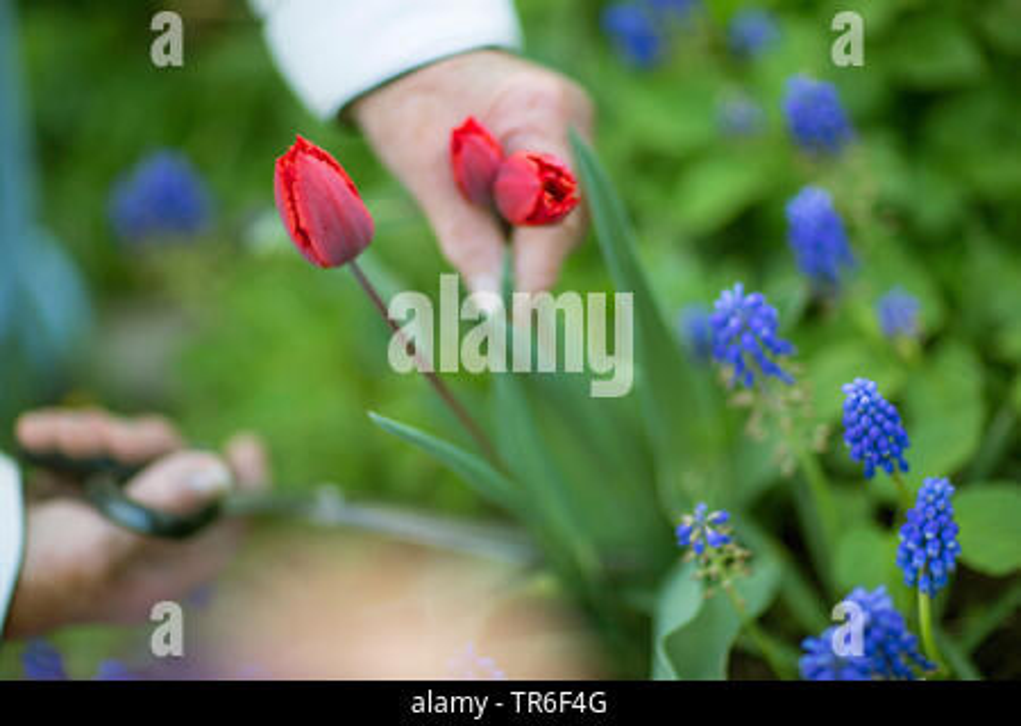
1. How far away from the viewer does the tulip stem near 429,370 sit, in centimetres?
About 75.1 centimetres.
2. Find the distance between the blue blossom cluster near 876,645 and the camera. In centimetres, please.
About 66.0 centimetres.
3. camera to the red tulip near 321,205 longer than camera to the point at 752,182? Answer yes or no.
No.
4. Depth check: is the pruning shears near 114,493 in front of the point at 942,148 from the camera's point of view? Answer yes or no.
Yes.
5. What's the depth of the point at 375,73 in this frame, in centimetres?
About 80.7 centimetres.
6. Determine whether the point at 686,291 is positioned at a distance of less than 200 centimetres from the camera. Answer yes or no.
Yes.
